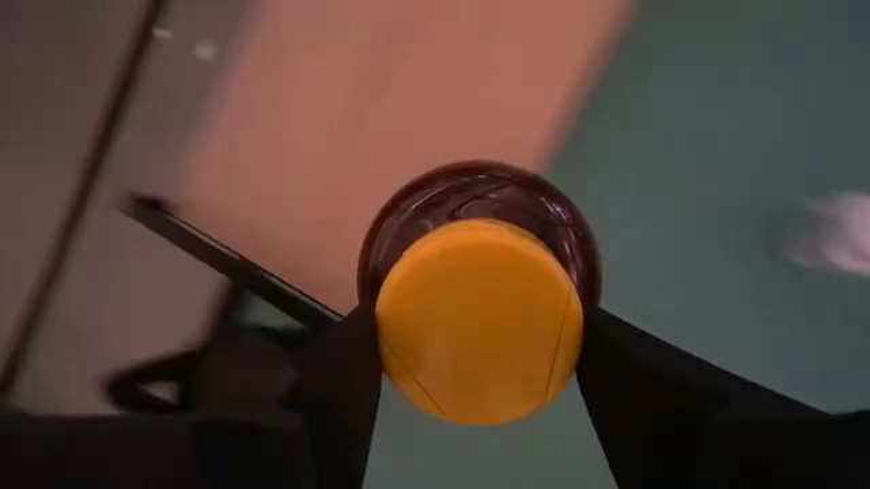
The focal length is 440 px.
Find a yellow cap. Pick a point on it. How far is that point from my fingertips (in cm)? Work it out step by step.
Where the fingertips would meet: pixel (479, 325), depth ≈ 11.0 cm
Yellow cap: pixel (479, 310), depth ≈ 9.1 cm
Forward = object depth - fingertip depth = 9.1 - 11.0 = -1.9 cm
Right of the fingertips ≈ -0.2 cm
Down from the fingertips ≈ -0.6 cm
Total distance = √(forward² + right² + down²) = √((-1.9)² + (-0.2)² + (-0.6)²) = 2.0 cm
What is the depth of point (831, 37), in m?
0.333
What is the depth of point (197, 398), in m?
0.359
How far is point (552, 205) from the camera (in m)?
0.110
